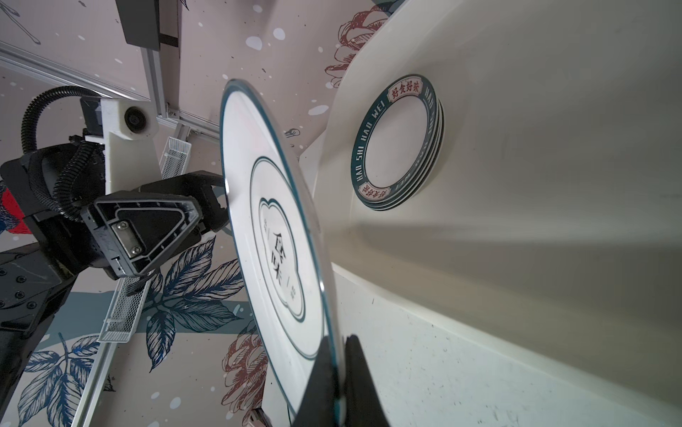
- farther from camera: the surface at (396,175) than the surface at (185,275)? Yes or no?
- no
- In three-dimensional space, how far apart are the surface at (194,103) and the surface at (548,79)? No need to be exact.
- 30 inches
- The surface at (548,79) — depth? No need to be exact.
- 9 inches
